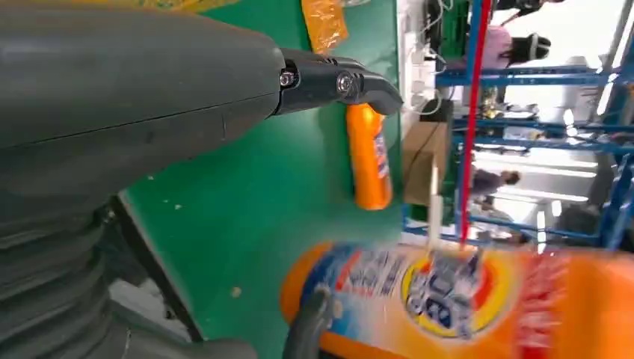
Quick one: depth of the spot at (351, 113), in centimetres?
64.5 cm
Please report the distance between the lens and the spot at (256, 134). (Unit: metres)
0.439 m
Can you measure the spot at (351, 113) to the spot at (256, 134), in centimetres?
26.4 cm
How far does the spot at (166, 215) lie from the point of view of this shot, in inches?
12.8 in
